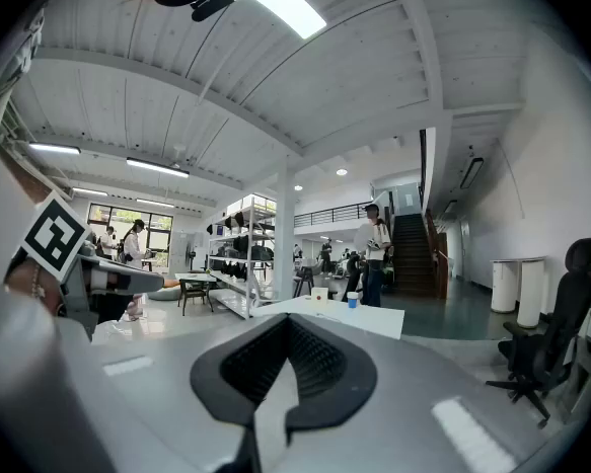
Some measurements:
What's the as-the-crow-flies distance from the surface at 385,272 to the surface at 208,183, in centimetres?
Roughly 428.5 cm.
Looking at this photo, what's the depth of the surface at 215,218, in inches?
The surface at 215,218 sits about 179.5 in away.
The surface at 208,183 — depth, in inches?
I'd say 136.5 in.
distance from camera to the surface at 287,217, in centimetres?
It's roughly 246.1 cm from the lens.
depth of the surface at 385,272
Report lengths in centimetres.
Around 205.7 cm.
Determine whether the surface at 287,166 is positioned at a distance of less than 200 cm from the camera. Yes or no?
No
